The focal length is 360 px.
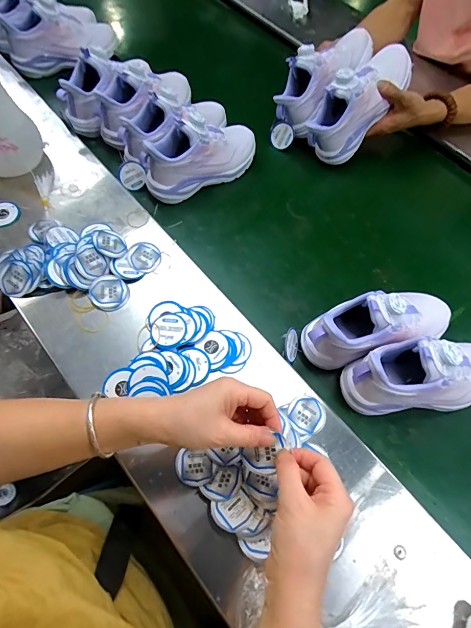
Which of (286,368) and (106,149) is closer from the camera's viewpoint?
(286,368)

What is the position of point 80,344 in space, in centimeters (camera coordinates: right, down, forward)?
(-20.0, 4.0, 46.7)

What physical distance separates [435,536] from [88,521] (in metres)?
0.42

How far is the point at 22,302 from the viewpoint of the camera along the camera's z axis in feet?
1.59

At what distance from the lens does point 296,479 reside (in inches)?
12.43

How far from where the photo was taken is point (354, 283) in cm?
57.9

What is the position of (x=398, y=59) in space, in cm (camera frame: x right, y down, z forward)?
(27.5, -43.0, 61.1)

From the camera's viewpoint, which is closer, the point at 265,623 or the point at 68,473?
the point at 265,623

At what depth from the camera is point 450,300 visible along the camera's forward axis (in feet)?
1.89

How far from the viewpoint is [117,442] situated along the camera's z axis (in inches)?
13.20

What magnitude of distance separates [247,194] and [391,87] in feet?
0.94

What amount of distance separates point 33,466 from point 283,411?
10.76 inches

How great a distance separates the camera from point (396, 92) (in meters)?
0.60

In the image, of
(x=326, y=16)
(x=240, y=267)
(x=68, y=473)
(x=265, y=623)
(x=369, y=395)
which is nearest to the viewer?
(x=265, y=623)

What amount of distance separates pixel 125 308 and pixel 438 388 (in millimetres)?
408

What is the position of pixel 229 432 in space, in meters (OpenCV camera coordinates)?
(-0.006, 0.105, 0.321)

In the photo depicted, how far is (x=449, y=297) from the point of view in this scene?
0.58 meters

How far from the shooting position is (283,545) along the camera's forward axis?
0.28 metres

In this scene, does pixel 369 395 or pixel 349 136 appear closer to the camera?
pixel 369 395

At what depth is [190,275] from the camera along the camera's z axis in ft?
1.76

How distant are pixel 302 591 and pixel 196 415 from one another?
15.1cm

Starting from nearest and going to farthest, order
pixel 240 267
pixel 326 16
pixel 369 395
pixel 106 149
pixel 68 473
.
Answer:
pixel 369 395 < pixel 240 267 < pixel 106 149 < pixel 68 473 < pixel 326 16

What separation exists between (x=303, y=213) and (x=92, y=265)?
1.195 ft
